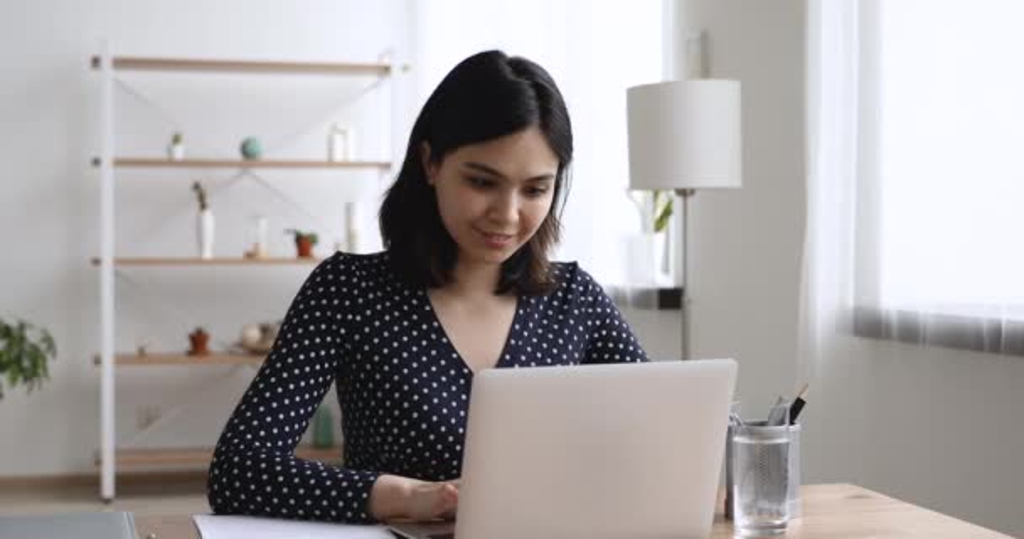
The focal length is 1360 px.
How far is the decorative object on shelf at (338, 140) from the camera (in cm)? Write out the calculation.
Opposite edges: (340, 123), (340, 162)
Physical size: about 15.4 cm
Apparent size = 162 - 123 = 39 px
Distance from the camera = focal length * physical size / apparent size = 1360 * 15.4 / 39 = 537.0 cm
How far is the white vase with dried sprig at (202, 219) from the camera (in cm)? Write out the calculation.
Opposite edges: (200, 181), (207, 258)
Physical size: about 30.0 cm
Apparent size = sqrt((207 - 200)^2 + (258 - 181)^2) = 77 px
Distance from the camera = focal length * physical size / apparent size = 1360 * 30.0 / 77 = 529.9 cm
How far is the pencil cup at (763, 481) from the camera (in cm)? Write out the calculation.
Opposite edges: (762, 424), (763, 537)
Physical size: about 11.9 cm
Apparent size = sqrt((763 - 762)^2 + (537 - 424)^2) = 113 px
Distance from the camera = focal length * physical size / apparent size = 1360 * 11.9 / 113 = 143.2 cm
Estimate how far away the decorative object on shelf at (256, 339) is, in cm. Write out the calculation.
Opposite edges: (237, 346), (280, 321)
Physical size: about 19.3 cm
Apparent size = sqrt((280 - 237)^2 + (346 - 321)^2) = 50 px
Distance from the camera = focal length * physical size / apparent size = 1360 * 19.3 / 50 = 525.0 cm
